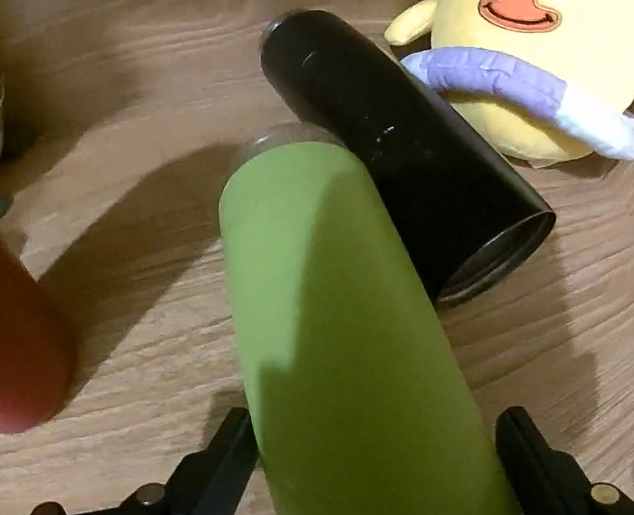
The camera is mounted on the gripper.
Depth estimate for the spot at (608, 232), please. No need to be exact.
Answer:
About 23 centimetres.
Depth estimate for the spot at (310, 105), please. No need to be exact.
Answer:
About 20 centimetres.
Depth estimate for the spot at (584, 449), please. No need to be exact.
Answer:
About 13 centimetres.
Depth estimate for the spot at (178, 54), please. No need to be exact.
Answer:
About 25 centimetres.
